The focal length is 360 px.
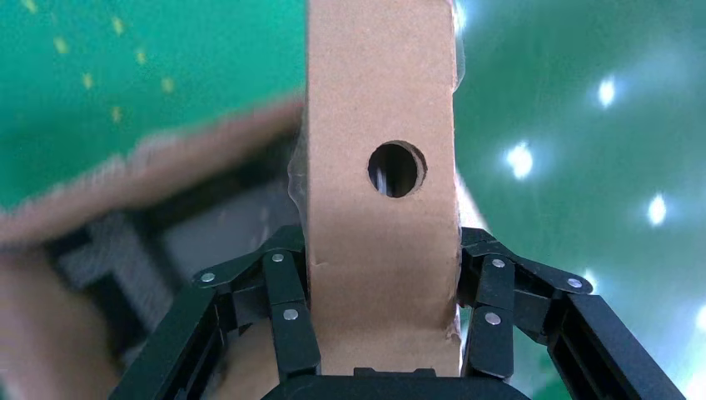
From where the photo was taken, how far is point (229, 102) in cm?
55.2

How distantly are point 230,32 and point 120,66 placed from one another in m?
0.160

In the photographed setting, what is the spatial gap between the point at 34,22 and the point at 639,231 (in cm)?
109.0

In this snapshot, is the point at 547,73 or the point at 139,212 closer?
the point at 139,212

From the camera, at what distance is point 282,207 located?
55.3 centimetres

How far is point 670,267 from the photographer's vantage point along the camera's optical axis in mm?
777

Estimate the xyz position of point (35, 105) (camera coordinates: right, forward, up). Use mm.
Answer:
(-414, 465, 128)

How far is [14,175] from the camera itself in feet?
1.490

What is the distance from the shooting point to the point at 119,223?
47.3 cm

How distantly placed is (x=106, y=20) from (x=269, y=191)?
31.8 cm

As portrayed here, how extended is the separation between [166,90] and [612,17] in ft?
2.811

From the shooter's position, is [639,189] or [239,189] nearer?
[239,189]

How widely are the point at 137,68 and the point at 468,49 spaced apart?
0.534 meters

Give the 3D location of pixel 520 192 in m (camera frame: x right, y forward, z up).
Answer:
(0.309, 0.676, 0.021)

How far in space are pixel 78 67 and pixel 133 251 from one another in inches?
10.09

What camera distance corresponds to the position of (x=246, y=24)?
55.4 cm

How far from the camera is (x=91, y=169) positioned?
0.481 metres

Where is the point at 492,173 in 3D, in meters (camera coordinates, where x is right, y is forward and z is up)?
(0.250, 0.661, 0.055)

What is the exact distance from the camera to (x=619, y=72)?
742 millimetres

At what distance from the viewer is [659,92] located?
2.535ft

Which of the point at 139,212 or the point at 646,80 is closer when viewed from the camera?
the point at 139,212
